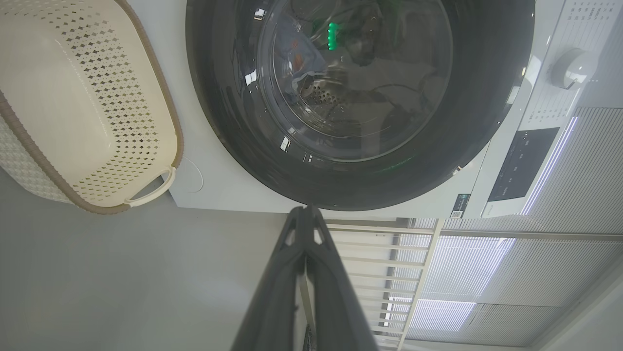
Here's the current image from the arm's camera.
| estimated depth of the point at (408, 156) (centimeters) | 39 |
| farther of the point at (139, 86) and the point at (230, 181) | point at (230, 181) |
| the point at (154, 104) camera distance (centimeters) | 41 |
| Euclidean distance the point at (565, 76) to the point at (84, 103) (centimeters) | 73 |
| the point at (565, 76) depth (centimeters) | 30 |
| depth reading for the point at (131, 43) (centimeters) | 35 |
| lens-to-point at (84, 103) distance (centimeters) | 39 |
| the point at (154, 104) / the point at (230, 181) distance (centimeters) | 20 |
